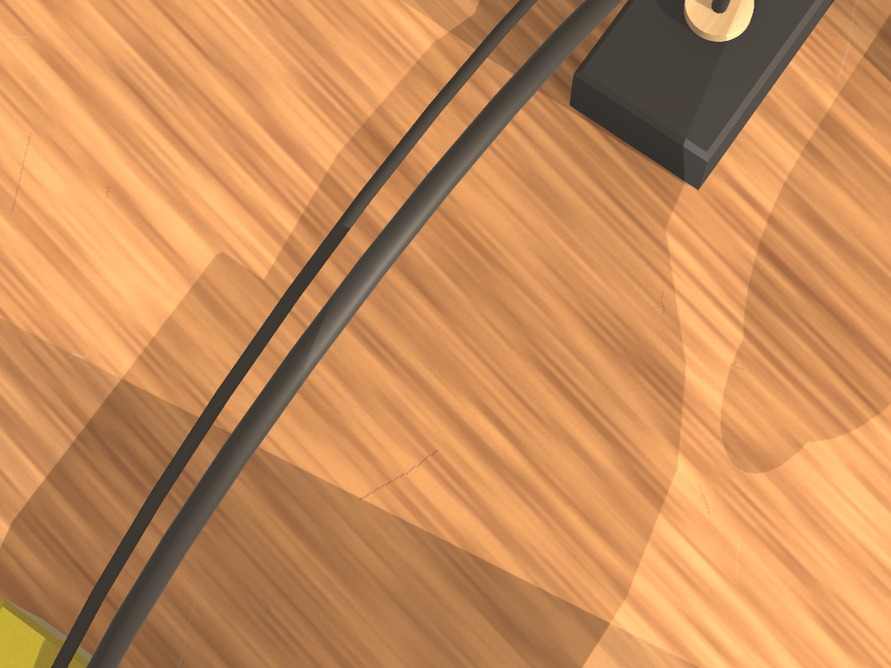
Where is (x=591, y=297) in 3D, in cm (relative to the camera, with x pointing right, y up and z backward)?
(4.8, 1.2, -69.5)

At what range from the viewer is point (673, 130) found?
673 mm

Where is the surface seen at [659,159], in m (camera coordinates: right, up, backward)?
(0.071, 0.058, -0.698)

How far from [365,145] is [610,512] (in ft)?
0.486

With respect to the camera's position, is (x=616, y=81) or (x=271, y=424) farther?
(x=616, y=81)

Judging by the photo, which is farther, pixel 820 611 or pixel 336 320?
pixel 820 611

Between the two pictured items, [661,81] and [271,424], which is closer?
[271,424]

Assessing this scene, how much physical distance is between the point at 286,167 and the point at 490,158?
6.8cm

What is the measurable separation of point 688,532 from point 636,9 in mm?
170

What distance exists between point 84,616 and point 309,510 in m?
0.233

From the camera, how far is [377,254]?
375mm

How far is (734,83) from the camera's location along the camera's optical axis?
0.677 metres

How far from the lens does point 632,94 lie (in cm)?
67.6

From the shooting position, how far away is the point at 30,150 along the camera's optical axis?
71.0cm

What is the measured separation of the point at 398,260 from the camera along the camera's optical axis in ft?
2.292

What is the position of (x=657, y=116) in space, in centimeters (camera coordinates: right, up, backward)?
(6.8, 6.9, -67.4)

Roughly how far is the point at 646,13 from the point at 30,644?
278 mm

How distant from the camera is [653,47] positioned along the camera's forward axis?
2.231 feet

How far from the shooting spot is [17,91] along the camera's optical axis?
0.715 meters

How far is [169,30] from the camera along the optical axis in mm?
719

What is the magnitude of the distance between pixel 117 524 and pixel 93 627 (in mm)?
34
